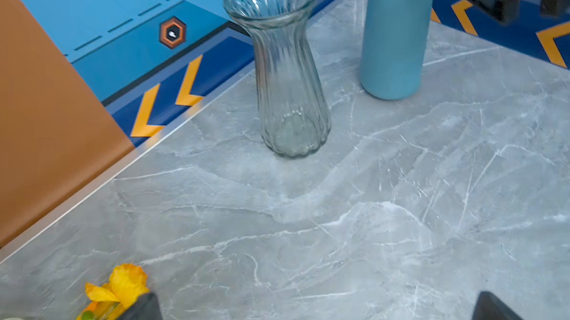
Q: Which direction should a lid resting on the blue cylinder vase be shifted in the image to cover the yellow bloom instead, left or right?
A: left
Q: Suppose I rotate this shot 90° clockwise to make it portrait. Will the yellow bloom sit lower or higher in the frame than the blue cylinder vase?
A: higher
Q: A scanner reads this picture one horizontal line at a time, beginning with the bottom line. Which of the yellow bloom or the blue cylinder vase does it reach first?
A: the yellow bloom
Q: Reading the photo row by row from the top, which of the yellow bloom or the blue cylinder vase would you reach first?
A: the blue cylinder vase
